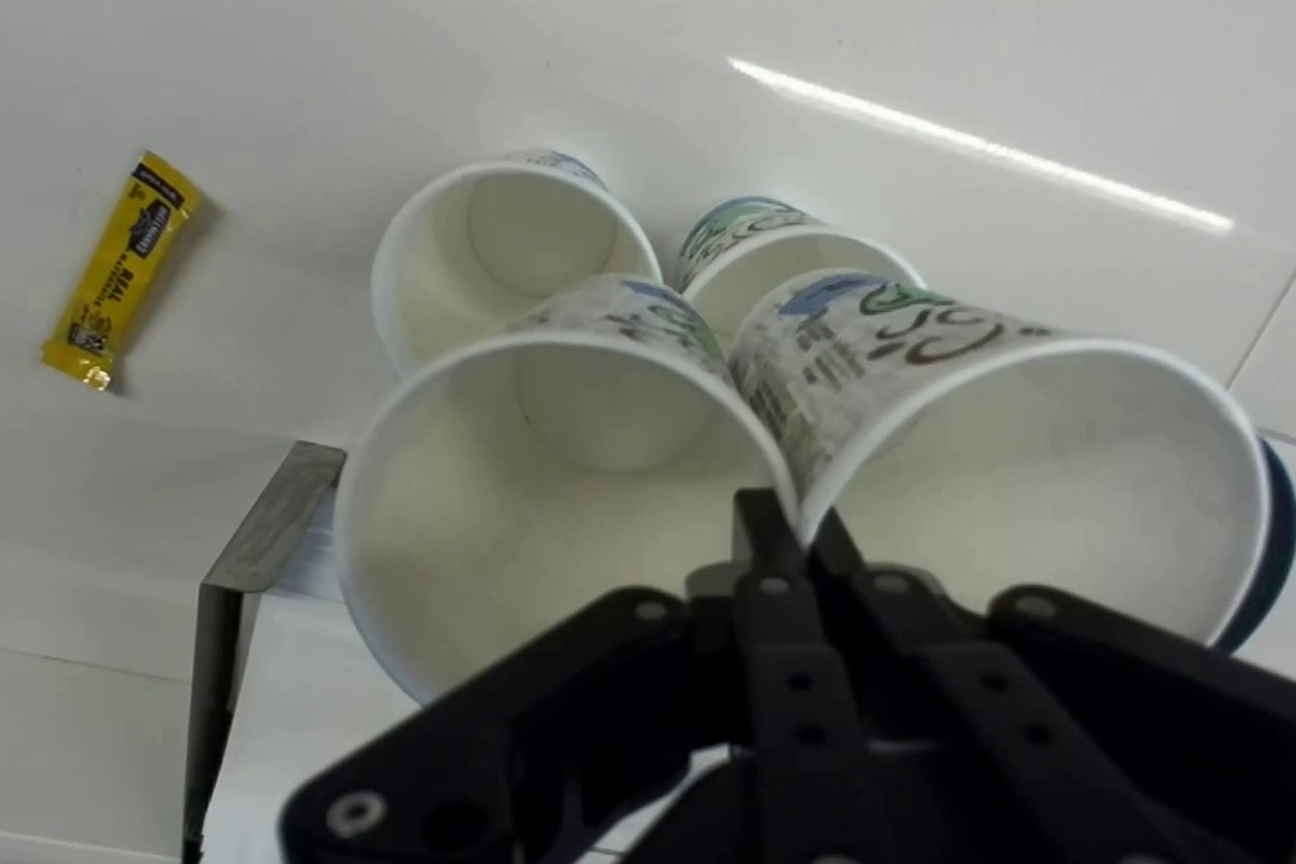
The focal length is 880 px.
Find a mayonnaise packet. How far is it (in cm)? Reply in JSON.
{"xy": [161, 199], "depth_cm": 35.1}
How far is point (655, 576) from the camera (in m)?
0.227
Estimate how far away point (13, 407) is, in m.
0.398
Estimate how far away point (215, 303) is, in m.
0.378
